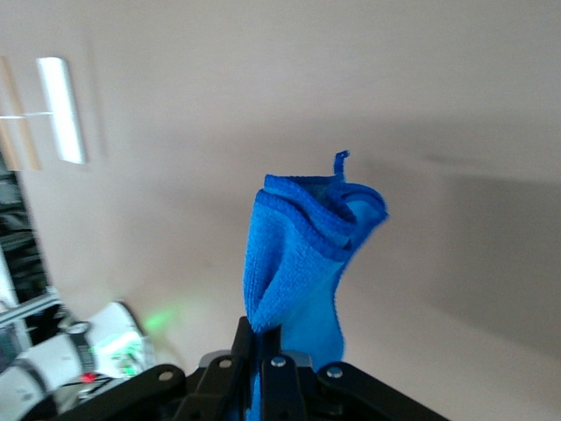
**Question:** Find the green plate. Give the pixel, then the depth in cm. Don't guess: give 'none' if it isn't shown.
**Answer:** none

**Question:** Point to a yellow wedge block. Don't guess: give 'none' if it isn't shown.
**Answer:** none

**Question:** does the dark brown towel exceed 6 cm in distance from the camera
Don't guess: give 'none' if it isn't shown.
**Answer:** none

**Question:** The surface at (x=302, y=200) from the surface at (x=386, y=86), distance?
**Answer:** about 24.0 cm

